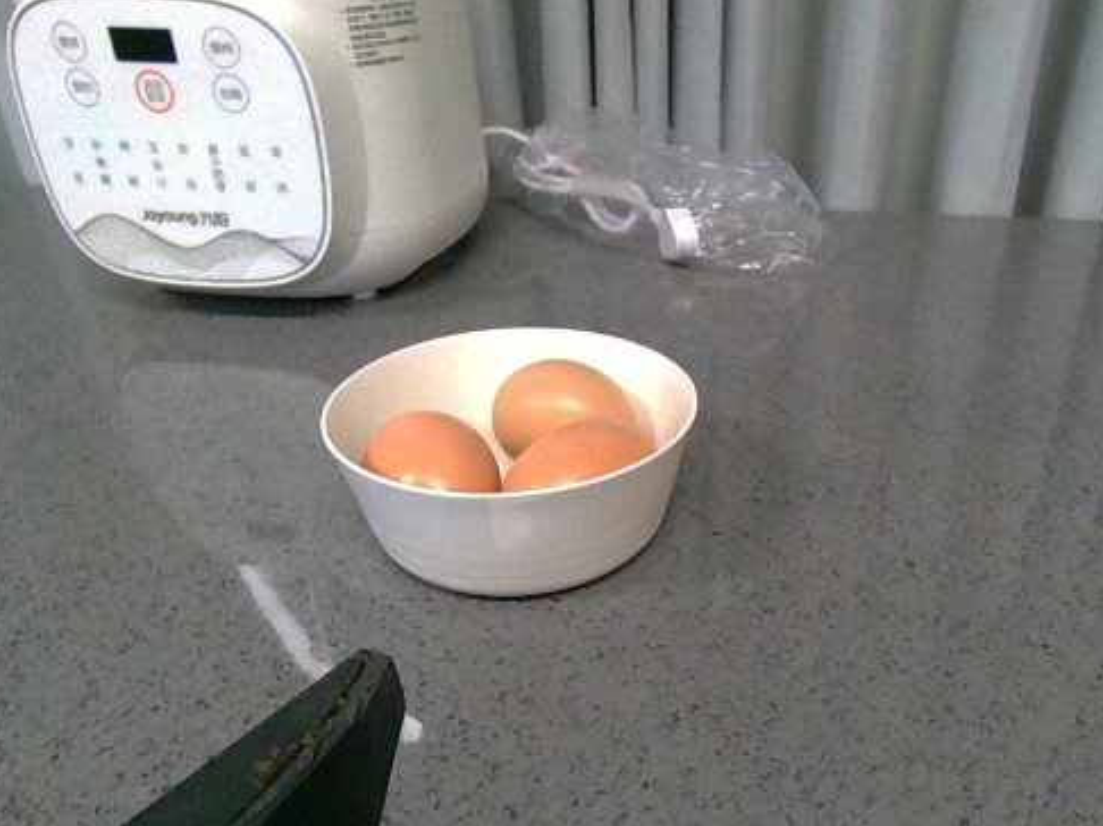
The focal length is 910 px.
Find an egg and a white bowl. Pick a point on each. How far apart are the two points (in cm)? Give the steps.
Egg: pixel (427, 448), depth ≈ 27.6 cm
White bowl: pixel (507, 543), depth ≈ 25.6 cm
Offset across the image ≈ 3.9 cm
Depth offset = 27.6 - 25.6 = 2.0 cm
Straight-line distance = √(offset across the image² + depth offset²) = √(3.9² + 2.0²) = 4.4 cm
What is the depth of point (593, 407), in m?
0.309
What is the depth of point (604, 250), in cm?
58.8
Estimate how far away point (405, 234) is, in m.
0.478
